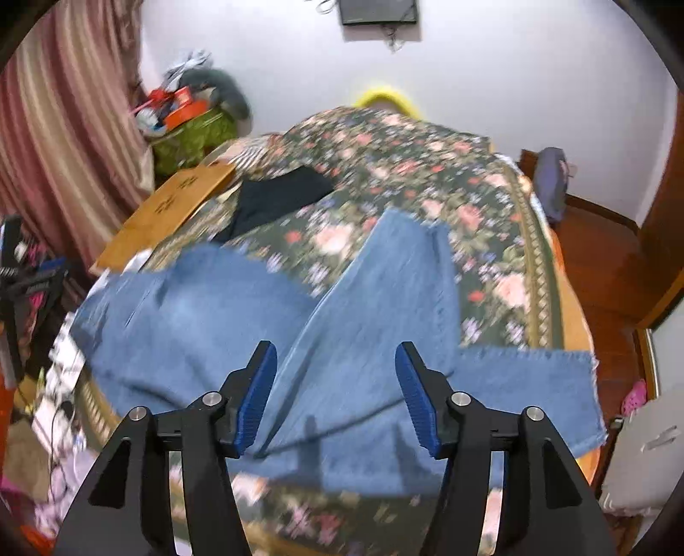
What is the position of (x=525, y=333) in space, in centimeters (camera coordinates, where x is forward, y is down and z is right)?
(26.1, 6.1, 23.3)

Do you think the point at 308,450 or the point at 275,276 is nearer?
the point at 308,450

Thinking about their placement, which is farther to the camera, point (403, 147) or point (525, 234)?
point (403, 147)

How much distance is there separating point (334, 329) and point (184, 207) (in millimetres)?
668

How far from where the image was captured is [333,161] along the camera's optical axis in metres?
0.617

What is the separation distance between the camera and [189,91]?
1.068 m

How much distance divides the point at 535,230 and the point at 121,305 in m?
0.690

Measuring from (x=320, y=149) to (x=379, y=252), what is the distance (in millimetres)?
477

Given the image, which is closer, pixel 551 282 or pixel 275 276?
pixel 275 276

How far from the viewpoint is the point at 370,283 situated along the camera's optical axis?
0.281 meters

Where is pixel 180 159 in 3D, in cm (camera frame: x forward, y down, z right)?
(132.1, -78.7, -98.1)

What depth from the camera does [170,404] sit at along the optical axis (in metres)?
0.189

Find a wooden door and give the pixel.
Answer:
(667, 193)

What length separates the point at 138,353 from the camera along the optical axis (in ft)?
0.763

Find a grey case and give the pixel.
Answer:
(641, 449)

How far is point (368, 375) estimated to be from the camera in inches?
8.74

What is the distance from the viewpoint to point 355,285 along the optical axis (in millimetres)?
276

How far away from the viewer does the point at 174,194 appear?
73.9 cm

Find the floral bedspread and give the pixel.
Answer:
(428, 171)

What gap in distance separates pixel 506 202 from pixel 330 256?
1.140ft
